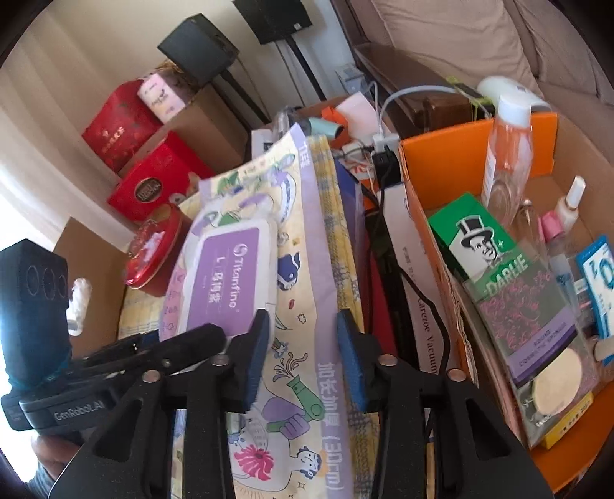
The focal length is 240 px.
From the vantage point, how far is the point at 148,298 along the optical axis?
25.8cm

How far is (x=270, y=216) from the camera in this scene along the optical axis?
192 mm

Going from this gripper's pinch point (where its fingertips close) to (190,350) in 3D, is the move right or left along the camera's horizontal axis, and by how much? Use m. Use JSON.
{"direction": "left", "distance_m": 0.061}

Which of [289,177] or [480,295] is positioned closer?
[480,295]

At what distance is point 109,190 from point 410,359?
2.989 feet

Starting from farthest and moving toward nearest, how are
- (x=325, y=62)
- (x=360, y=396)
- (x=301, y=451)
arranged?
1. (x=325, y=62)
2. (x=301, y=451)
3. (x=360, y=396)

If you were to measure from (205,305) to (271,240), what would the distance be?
6.7 cm

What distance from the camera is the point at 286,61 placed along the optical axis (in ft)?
2.203

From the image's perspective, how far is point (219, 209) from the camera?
0.750 feet

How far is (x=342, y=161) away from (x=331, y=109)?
0.199 meters

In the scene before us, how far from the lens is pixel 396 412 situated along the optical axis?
0.052 metres

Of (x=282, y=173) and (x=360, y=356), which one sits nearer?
(x=360, y=356)

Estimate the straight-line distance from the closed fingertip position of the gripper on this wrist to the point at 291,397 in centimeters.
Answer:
4.5

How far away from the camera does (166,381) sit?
0.066 meters

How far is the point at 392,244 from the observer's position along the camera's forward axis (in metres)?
0.244

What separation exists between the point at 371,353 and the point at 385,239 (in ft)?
0.659

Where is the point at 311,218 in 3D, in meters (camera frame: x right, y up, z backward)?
(0.008, 0.027, -0.174)

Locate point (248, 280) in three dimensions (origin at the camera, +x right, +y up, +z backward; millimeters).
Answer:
(-35, -17, -157)

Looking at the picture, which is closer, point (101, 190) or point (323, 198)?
point (323, 198)

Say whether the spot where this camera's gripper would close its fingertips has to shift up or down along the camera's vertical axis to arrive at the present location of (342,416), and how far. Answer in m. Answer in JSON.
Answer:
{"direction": "down", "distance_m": 0.045}

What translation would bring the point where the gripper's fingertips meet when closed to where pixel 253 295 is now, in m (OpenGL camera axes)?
(-0.031, 0.010, -0.018)

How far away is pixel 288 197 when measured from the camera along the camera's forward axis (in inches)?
7.83

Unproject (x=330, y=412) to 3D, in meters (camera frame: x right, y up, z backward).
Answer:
(0.015, -0.080, -0.101)

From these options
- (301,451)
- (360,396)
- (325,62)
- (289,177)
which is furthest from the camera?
(325,62)

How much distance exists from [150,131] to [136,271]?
1.849 ft

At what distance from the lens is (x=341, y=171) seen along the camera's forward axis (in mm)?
248

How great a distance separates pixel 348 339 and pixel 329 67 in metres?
1.004
